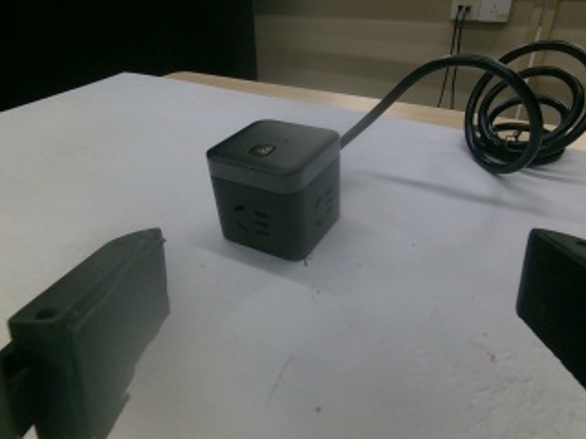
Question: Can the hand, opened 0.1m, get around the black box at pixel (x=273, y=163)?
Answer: yes

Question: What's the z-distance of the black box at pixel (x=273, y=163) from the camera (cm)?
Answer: Maybe 20.0cm.

